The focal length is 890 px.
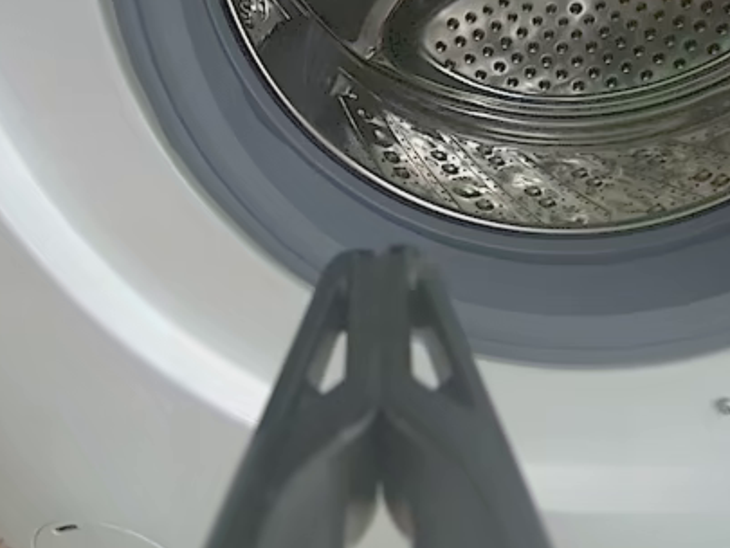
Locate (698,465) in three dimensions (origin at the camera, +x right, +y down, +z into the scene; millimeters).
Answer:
(157, 91, 416)

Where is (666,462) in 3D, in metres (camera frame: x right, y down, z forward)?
(0.143, 0.090, 0.420)

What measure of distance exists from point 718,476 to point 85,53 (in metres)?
0.336

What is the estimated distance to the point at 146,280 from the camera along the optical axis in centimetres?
42.0

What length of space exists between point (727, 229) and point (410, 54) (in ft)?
1.402

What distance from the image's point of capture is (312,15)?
2.394ft

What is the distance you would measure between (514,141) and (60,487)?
0.436 meters

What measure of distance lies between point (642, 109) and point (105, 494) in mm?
520

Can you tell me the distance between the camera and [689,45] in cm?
71.4

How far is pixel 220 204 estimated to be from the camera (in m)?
0.384

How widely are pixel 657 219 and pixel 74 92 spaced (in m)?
0.268

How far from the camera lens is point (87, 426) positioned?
468 mm

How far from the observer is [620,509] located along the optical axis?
1.386 ft

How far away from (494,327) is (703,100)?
1.402 feet

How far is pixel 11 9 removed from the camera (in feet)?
1.143

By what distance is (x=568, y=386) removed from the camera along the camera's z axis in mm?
411

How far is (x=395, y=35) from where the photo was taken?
29.57 inches

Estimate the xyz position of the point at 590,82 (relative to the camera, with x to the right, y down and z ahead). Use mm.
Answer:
(194, -165, 748)
